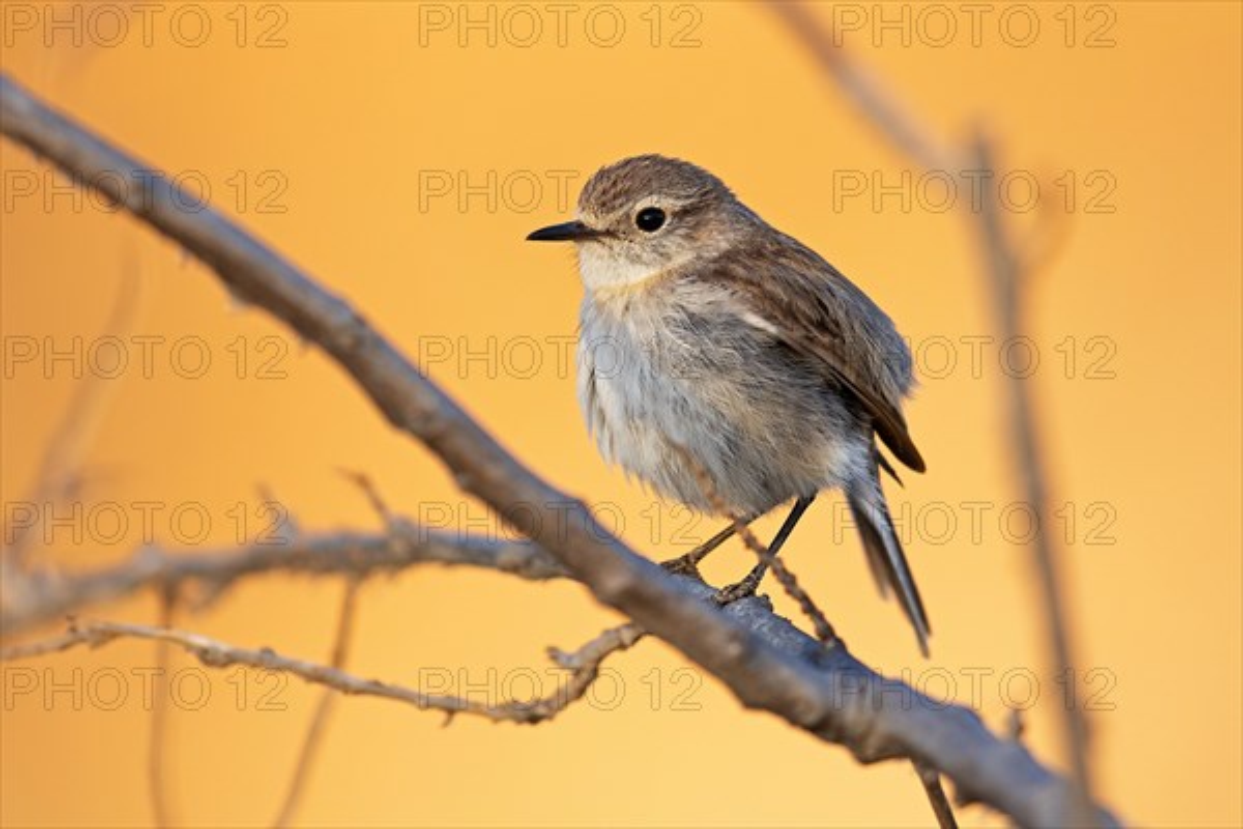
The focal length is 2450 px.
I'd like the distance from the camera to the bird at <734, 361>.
46.7 centimetres.
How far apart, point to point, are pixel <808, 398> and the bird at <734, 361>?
1.7 centimetres.
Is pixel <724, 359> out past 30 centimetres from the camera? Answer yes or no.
Yes.
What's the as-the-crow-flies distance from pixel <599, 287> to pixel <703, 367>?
3.9 centimetres.
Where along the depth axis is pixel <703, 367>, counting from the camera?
46.5 centimetres.
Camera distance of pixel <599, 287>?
49.4 centimetres.
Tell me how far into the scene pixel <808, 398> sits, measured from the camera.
47.2 centimetres.
